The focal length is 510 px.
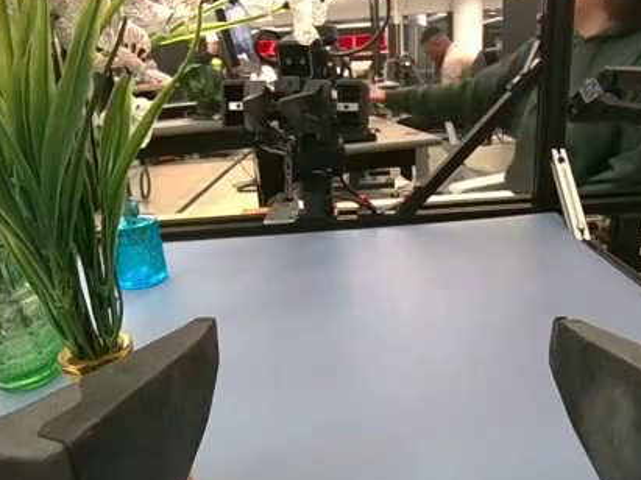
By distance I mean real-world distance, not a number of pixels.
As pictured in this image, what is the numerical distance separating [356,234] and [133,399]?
0.683 meters

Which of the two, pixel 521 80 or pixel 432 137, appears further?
pixel 432 137

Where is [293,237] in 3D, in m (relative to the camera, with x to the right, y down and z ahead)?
(-0.039, -0.003, 0.771)

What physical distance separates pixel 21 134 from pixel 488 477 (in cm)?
30.4

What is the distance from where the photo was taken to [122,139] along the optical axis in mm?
221

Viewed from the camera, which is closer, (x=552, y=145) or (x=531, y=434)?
(x=531, y=434)

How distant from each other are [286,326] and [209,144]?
75.0 centimetres

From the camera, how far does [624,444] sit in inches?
3.17

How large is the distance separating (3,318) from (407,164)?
1.030 meters

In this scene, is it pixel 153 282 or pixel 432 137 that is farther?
pixel 432 137

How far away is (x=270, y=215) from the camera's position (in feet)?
2.725

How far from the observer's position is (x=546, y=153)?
29.93 inches

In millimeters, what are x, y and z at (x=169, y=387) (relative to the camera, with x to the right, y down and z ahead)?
(-25, 24, 83)

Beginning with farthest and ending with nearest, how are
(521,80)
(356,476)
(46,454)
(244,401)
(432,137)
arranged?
(432,137)
(521,80)
(244,401)
(356,476)
(46,454)

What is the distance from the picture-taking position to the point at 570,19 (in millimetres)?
692

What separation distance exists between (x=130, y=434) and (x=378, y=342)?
402 mm

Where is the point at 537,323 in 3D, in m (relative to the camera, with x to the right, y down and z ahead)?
(0.202, 0.078, 0.460)

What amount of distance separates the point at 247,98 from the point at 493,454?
44.7 cm

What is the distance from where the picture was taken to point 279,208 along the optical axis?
85.3 cm

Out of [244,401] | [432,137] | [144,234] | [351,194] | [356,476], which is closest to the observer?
[356,476]

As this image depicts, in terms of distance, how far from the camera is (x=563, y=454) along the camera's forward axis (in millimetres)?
310

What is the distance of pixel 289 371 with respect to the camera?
0.431 metres

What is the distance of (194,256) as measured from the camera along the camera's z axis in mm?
730
